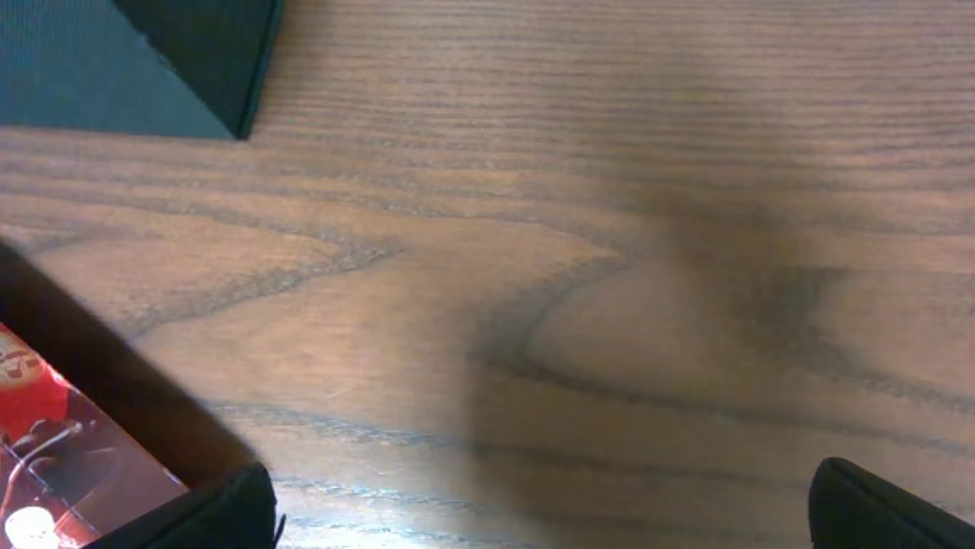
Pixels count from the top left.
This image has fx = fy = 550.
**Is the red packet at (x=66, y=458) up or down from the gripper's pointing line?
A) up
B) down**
B

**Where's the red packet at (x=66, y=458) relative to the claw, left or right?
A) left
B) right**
A

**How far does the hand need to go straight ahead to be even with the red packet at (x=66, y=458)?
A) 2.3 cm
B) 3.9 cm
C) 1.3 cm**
B

